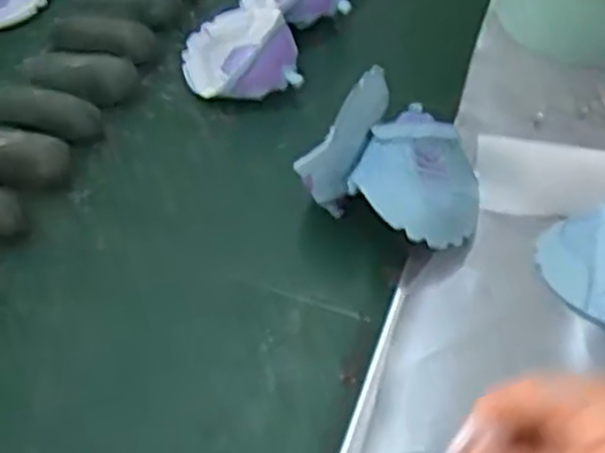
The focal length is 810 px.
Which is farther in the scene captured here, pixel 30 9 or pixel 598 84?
pixel 30 9

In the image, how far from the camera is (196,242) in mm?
814

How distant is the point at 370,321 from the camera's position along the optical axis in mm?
752

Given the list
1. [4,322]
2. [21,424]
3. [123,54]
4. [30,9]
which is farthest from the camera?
[30,9]

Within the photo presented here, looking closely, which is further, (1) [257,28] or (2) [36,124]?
(1) [257,28]

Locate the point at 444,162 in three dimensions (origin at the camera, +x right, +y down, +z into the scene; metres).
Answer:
(0.135, -0.061, 0.772)

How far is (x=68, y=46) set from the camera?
1.015m

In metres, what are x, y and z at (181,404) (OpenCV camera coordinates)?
(-0.105, 0.154, 0.702)

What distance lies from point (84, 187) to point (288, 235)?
0.239 meters

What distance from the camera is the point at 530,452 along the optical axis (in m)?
0.292

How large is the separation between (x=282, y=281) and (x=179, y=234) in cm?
11.9

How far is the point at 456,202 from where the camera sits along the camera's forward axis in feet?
2.541

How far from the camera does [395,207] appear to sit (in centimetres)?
75.0

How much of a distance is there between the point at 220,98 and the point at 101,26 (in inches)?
6.90

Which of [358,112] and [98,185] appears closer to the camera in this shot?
[358,112]

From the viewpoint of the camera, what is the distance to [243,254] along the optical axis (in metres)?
0.812

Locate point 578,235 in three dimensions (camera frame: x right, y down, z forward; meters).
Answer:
(0.247, 0.008, 0.731)

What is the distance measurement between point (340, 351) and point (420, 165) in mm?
189

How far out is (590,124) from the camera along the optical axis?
2.907 ft

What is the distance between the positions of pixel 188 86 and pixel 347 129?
283 mm

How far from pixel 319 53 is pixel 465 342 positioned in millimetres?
463

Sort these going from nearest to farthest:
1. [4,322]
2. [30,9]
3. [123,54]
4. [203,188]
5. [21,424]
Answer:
[21,424] → [4,322] → [203,188] → [123,54] → [30,9]

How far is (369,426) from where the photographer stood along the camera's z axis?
2.145ft
